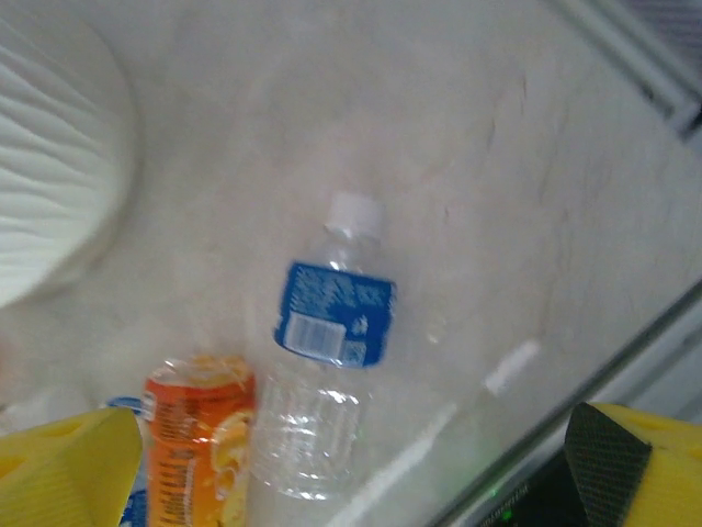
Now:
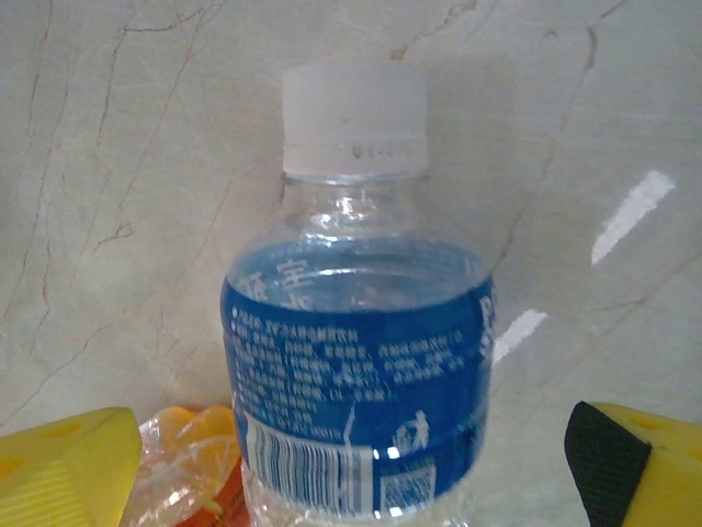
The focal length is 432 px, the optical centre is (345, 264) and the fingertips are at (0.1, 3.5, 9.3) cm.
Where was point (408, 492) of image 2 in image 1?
[354, 352]
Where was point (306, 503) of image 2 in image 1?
[311, 350]
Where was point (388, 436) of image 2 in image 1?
[352, 321]
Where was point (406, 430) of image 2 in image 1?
[358, 321]
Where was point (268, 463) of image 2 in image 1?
[298, 333]
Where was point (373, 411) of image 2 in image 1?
[349, 310]
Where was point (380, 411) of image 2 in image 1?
[351, 311]
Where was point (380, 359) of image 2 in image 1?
[356, 289]
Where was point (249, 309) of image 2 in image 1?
[307, 266]
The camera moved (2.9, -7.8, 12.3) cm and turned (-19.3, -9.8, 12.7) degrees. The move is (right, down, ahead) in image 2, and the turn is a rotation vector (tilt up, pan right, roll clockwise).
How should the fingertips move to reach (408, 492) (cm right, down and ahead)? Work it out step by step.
Match in image 1: (354, 352)
Lens distortion: small
With the camera's turn undone = (354, 352) rotated by (19.3, 9.8, -12.7) degrees = (432, 193)
Disparity in y = 193 − 492 = -299 px
Pixels from centre = 193 − 264 = -71 px
Depth = (focal length × move down − pixels from centre × move ahead) / disparity = (432 × (-7.8) − (-71) × 12.3) / (-299) = (-3369.6 − (-873.3)) / (-299) = -2496.3 / (-299) = 8.3 cm
Right of the camera = (x − centre x) × depth / focal length = (408 − 345) × 8.3 / 432 = 1.2 cm
Down from the camera = (y − centre y) × depth / focal length = (492 − 264) × 8.3 / 432 = 4.4 cm
From the fingertips = (right, down, depth) − fingertips = (1.2, 4.4, 8.3) − (0.1, 3.5, 9.3) = (1.1, 0.9, -1.0) cm
Would the fingertips close on that exact spot? yes
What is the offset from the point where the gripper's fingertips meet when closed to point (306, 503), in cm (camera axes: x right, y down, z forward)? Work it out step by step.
Match in image 1: (311, 350)
Lens distortion: small
With the camera's turn undone = (311, 350) rotated by (19.3, 9.8, -12.7) degrees = (389, 201)
Disparity in y = 201 − 503 = -302 px
Pixels from centre = 201 − 264 = -63 px
Depth = (focal length × move down − pixels from centre × move ahead) / disparity = (432 × (-7.8) − (-63) × 12.3) / (-302) = (-3369.6 − (-774.9)) / (-302) = -2594.7 / (-302) = 8.6 cm
Right of the camera = (x − centre x) × depth / focal length = (306 − 345) × 8.6 / 432 = -0.8 cm
Down from the camera = (y − centre y) × depth / focal length = (503 − 264) × 8.6 / 432 = 4.8 cm
From the fingertips = (right, down, depth) − fingertips = (-0.8, 4.8, 8.6) − (0.1, 3.5, 9.3) = (-0.9, 1.3, -0.7) cm
Would the fingertips close on that exact spot? yes
